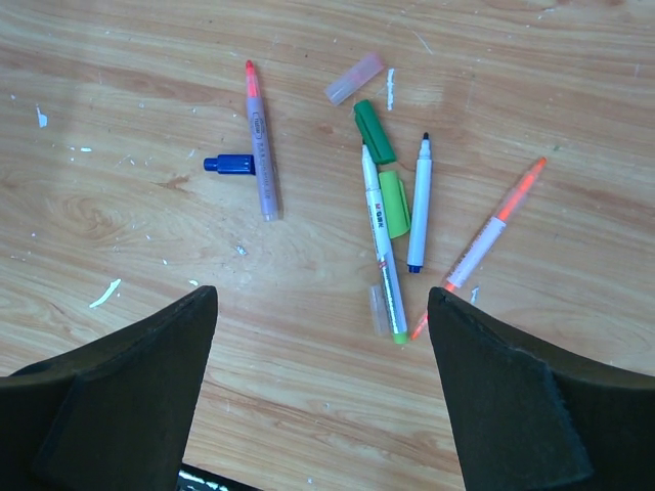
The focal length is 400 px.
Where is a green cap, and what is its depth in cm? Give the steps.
Position in the image: (374, 135)
Edge pixels: (358, 103), (386, 162)
Apparent size = sqrt((386 - 358)^2 + (162 - 103)^2) = 65 px
Real size ≈ 4.1 cm
Depth = focal length * real size / apparent size = 400 * 4.1 / 65 = 25.2 cm
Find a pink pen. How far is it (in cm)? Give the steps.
Position in the image: (264, 171)
Edge pixels: (249, 60), (271, 220)
Apparent size = sqrt((271 - 249)^2 + (220 - 60)^2) = 162 px
Real size ≈ 10.5 cm
Depth = focal length * real size / apparent size = 400 * 10.5 / 162 = 25.9 cm
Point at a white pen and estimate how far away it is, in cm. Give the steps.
Position in the image: (424, 164)
Edge pixels: (414, 272), (428, 134)
Apparent size = sqrt((428 - 414)^2 + (272 - 134)^2) = 139 px
Real size ≈ 8.6 cm
Depth = focal length * real size / apparent size = 400 * 8.6 / 139 = 24.7 cm
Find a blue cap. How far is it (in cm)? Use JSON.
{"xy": [226, 164], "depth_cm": 26.0}
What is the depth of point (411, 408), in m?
0.267
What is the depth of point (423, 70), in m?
0.248
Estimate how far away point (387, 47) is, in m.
0.250
